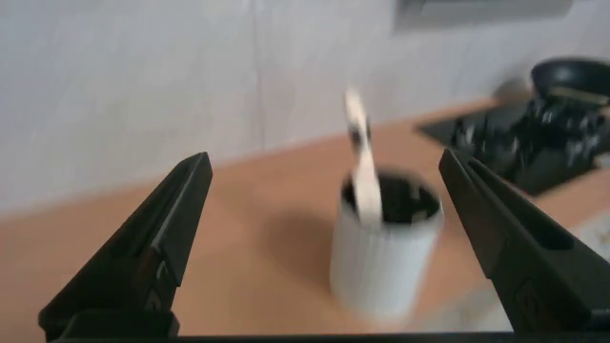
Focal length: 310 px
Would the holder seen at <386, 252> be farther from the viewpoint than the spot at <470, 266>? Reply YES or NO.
NO

